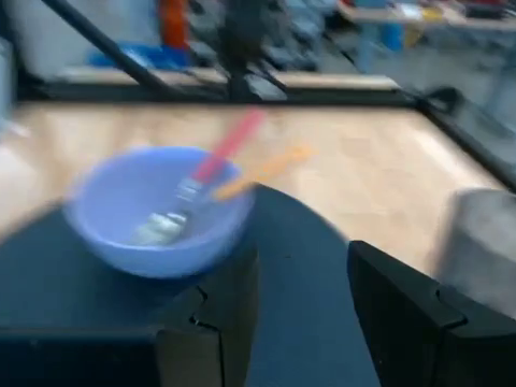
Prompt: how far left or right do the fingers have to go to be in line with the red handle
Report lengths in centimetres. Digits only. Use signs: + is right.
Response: -3.3

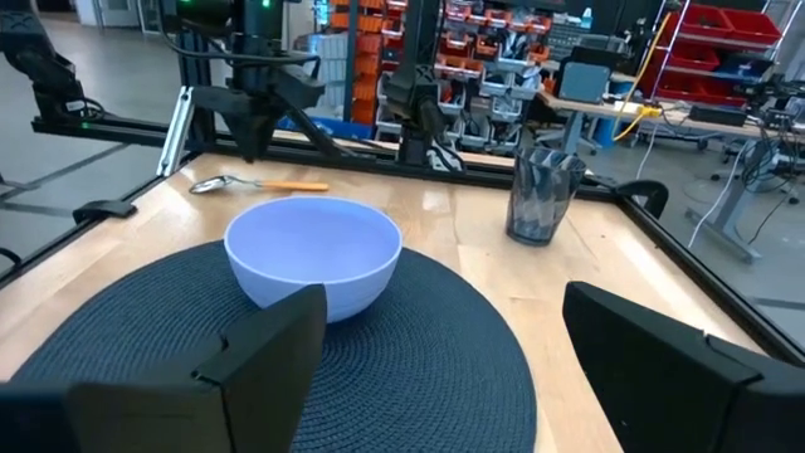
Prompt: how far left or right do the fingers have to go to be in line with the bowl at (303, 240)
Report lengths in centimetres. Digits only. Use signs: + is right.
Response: -11.2

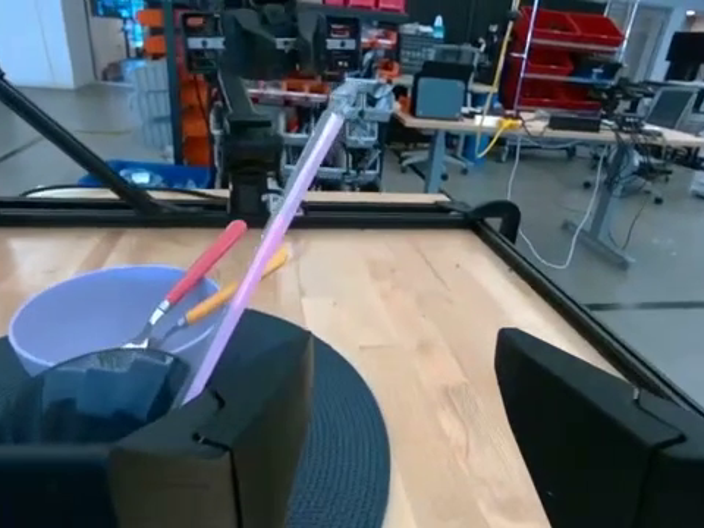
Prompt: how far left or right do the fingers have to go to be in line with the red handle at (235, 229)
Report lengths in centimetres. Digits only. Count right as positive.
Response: -12.0

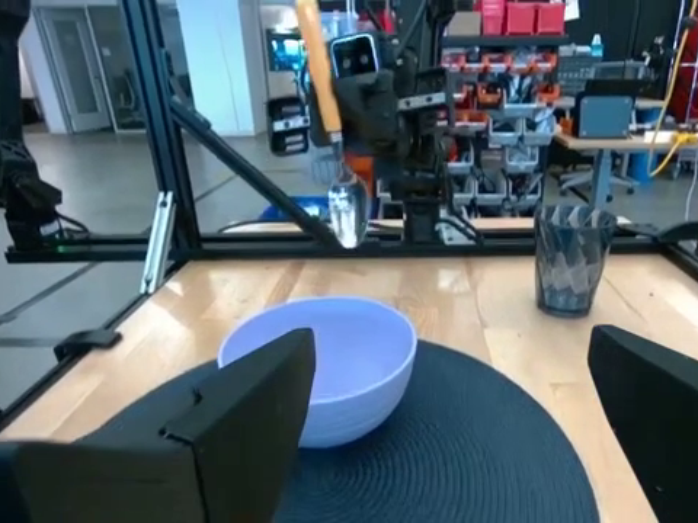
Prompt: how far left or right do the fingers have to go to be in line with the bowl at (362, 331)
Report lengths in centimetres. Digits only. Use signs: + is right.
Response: -4.8

